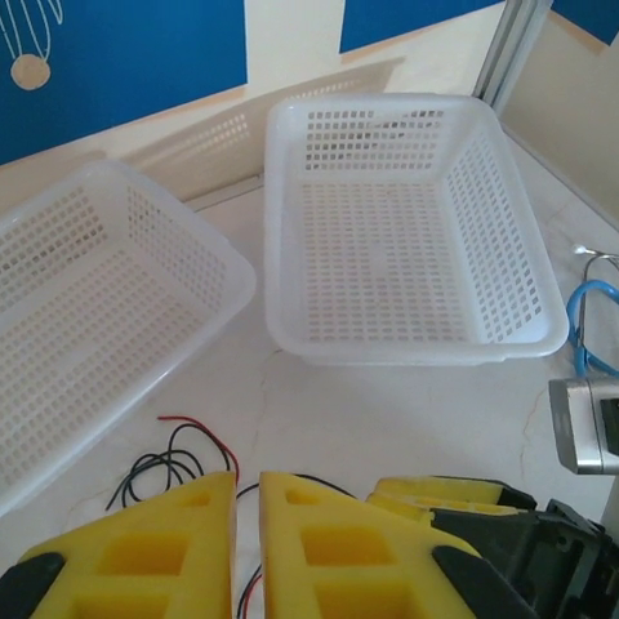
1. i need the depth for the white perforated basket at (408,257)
600 millimetres.
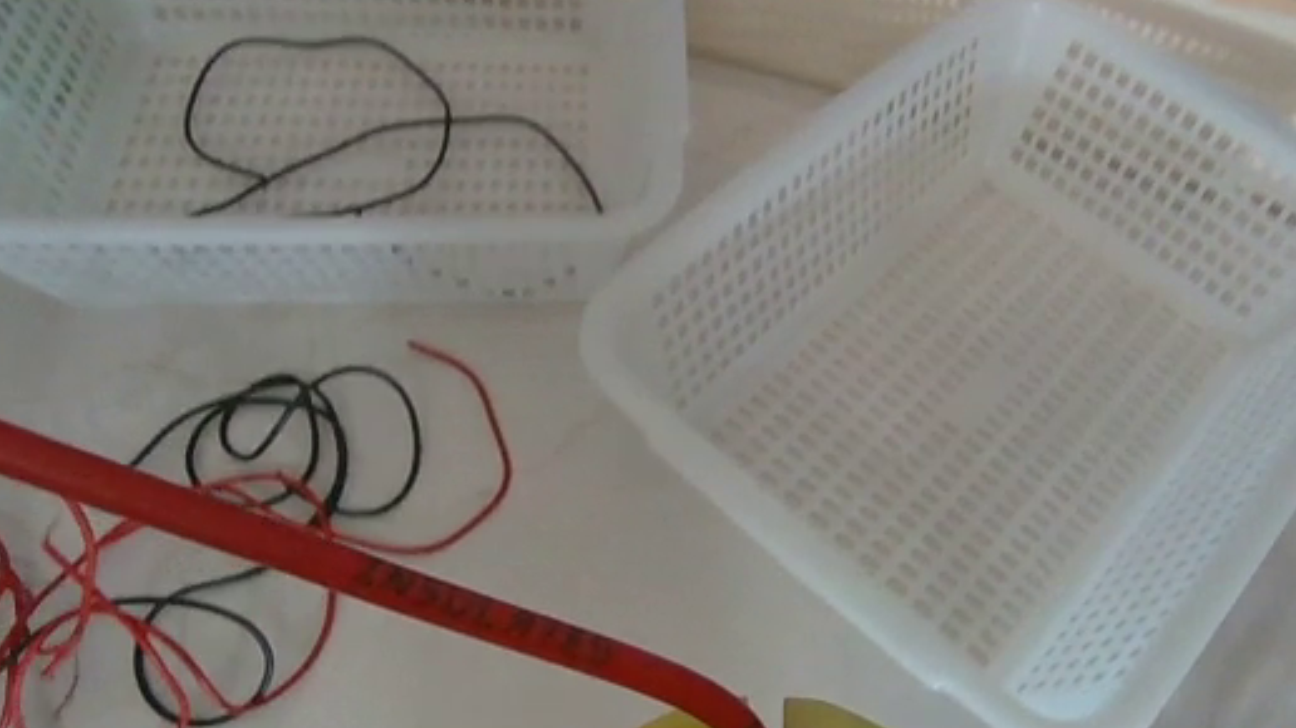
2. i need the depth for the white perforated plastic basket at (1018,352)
530 millimetres.
